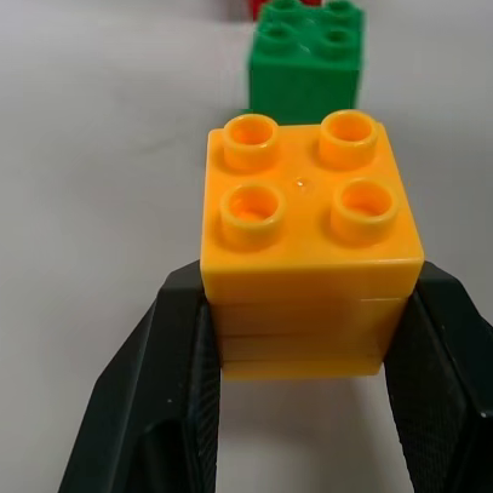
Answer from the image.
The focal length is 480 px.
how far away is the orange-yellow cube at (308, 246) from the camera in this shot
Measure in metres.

0.073 metres, roughly.

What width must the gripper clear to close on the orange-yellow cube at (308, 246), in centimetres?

It measures about 3.3 centimetres.

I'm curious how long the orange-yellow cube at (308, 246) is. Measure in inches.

Looks like 1.9 inches.

